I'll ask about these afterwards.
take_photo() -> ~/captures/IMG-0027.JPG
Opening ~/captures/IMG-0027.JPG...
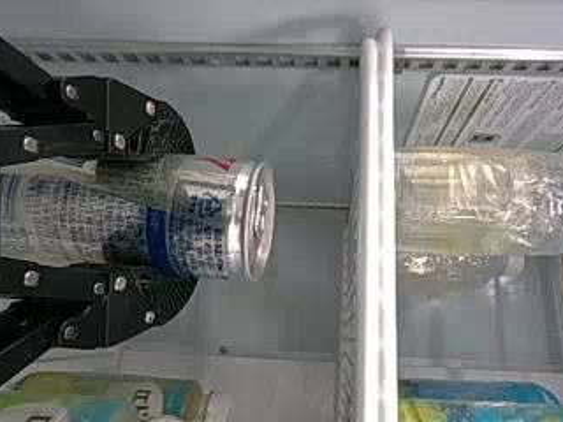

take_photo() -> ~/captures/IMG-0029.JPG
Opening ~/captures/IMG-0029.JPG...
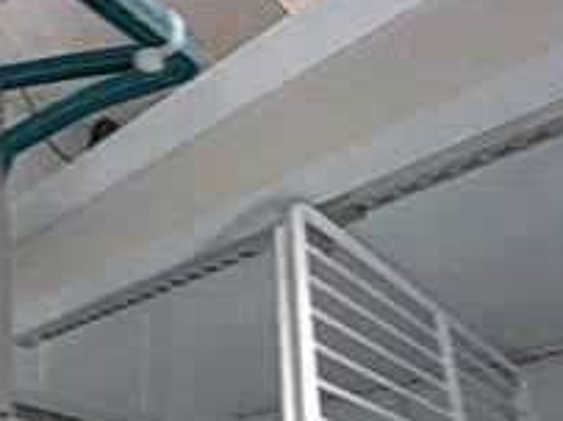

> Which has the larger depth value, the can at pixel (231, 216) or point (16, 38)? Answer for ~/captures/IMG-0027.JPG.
Point (16, 38).
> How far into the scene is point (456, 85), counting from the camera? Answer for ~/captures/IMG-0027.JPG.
24.1 cm.
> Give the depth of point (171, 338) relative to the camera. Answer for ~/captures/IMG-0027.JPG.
50.6 cm.
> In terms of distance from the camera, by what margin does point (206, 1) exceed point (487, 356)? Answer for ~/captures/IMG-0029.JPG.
60.4 cm.
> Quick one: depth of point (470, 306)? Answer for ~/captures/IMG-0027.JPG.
47.2 cm.
